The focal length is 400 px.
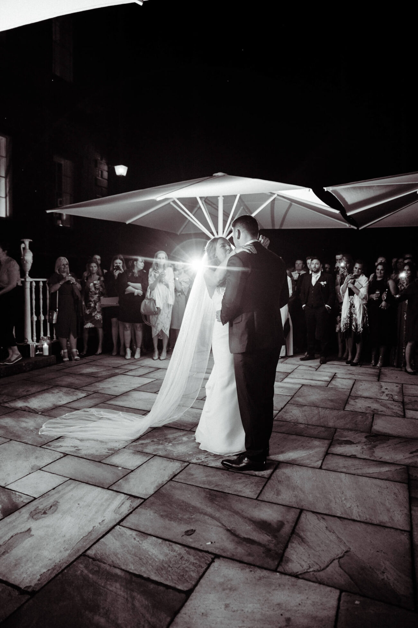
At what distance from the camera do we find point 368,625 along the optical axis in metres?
1.49

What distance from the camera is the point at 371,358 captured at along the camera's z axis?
680 centimetres

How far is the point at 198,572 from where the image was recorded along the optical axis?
177 cm

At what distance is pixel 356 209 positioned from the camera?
4.37 m

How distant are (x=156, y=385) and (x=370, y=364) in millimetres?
3594

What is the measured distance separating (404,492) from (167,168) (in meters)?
11.7

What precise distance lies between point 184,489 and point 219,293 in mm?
1462

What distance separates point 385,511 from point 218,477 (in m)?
1.03

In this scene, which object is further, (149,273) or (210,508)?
(149,273)

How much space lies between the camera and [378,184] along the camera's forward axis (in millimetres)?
3803

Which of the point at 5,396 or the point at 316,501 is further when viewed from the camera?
the point at 5,396

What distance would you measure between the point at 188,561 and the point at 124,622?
1.31 feet

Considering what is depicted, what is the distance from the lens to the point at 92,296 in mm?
6652

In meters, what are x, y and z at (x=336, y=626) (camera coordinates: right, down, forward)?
(0.48, 1.17, 1.49)

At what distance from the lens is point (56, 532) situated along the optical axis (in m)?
2.05

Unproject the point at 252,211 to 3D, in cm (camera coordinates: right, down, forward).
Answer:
(64, -150, 580)

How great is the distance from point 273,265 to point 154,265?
4121mm

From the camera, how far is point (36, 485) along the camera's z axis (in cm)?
253

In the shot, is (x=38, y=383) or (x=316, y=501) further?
(x=38, y=383)

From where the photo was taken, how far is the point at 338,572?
1.78 metres

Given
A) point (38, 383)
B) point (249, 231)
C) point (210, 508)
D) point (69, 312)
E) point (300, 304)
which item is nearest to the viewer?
point (210, 508)

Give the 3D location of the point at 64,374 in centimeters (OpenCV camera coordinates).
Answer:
(-202, 85, 555)

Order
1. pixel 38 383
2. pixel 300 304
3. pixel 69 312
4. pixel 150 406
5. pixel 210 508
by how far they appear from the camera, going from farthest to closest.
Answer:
pixel 300 304, pixel 69 312, pixel 38 383, pixel 150 406, pixel 210 508
